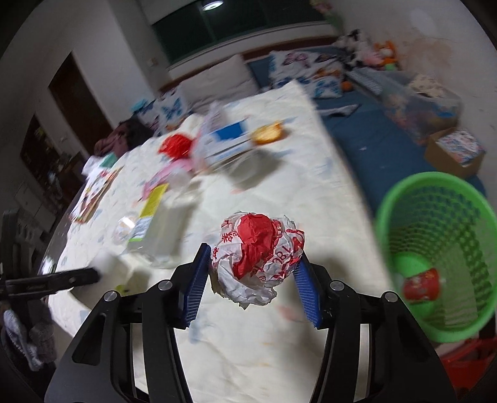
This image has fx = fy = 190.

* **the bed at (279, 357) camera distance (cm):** 12.6
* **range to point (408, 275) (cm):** 31.0
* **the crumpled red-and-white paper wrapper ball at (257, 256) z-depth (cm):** 9.2
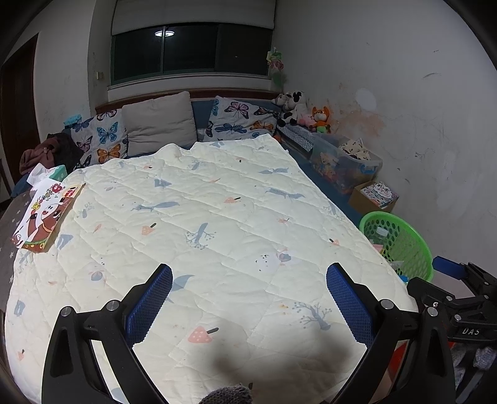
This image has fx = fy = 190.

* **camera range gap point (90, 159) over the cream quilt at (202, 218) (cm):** 76.7
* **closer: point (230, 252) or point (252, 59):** point (230, 252)
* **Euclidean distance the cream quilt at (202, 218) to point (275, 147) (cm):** 39.5
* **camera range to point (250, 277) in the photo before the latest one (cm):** 9.5
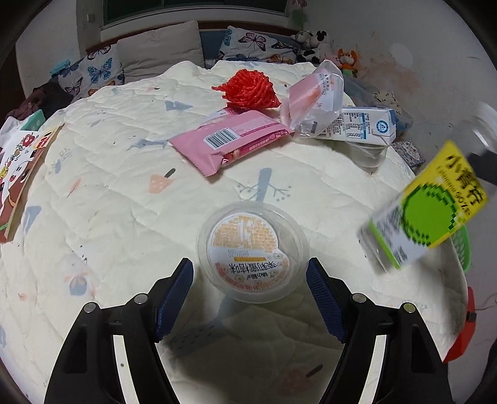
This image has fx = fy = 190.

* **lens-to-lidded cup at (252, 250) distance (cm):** 11.2
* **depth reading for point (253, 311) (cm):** 12.1
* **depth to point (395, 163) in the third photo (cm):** 24.7
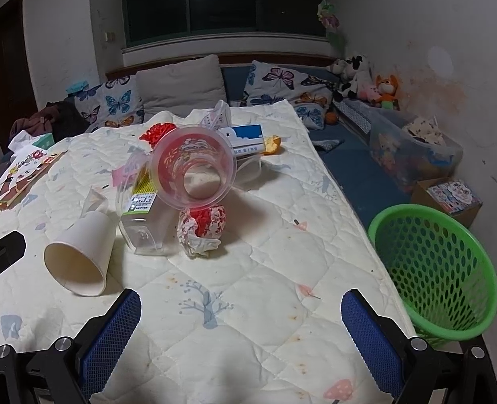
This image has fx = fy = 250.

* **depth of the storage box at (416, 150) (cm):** 78.1
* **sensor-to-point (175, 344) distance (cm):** 18.0
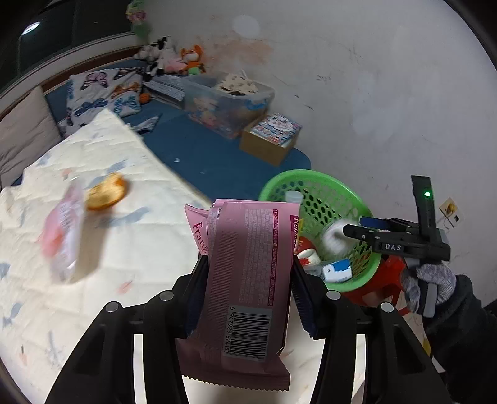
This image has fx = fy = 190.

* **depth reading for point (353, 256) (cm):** 38.2
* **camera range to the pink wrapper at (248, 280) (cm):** 9.7
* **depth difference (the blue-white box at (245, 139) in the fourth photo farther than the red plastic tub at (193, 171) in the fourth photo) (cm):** 5.1
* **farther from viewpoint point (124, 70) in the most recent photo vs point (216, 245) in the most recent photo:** point (124, 70) in the most recent photo
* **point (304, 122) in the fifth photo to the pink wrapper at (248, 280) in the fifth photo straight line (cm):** 95.3
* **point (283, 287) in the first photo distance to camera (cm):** 17.1
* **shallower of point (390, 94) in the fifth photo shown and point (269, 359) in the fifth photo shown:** point (269, 359) in the fifth photo shown
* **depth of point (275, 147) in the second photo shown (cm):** 61.6
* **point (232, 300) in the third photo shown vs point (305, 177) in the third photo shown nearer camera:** point (232, 300) in the third photo shown
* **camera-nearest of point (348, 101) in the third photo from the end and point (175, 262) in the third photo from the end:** point (175, 262) in the third photo from the end
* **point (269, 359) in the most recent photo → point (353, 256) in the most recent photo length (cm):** 38.0
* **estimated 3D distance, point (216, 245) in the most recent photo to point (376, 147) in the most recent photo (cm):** 90.8
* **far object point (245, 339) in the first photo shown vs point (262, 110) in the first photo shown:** point (262, 110) in the first photo shown
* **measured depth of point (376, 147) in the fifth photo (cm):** 69.8
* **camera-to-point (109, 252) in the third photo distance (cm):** 12.8
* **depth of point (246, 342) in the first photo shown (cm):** 14.3
